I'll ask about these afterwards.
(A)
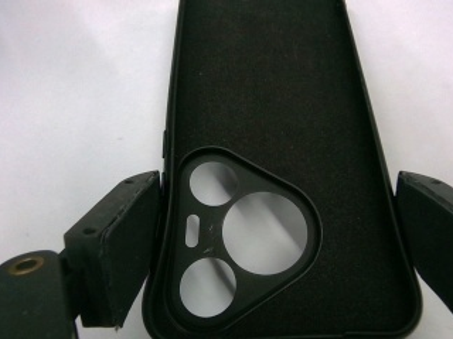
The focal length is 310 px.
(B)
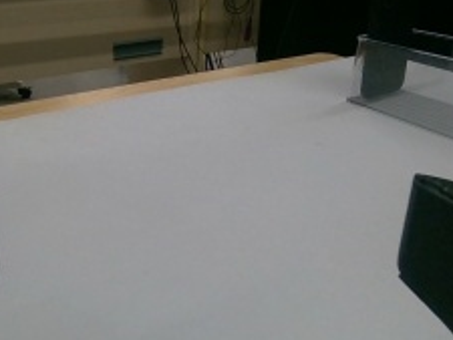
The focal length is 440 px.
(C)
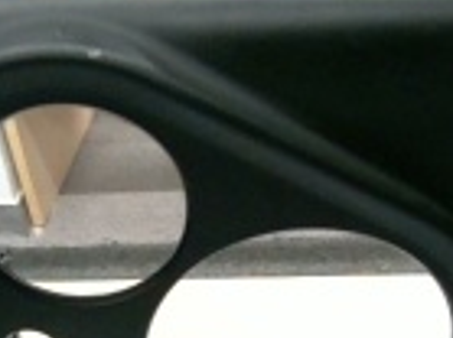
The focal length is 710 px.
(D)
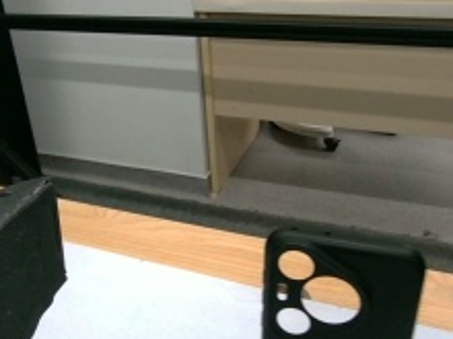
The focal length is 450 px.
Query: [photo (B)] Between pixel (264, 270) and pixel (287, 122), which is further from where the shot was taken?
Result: pixel (287, 122)
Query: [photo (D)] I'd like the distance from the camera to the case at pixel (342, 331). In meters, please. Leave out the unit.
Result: 0.229
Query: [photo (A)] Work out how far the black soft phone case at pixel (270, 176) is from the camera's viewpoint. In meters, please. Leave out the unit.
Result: 0.093
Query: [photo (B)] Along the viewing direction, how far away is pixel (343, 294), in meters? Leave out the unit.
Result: 0.250
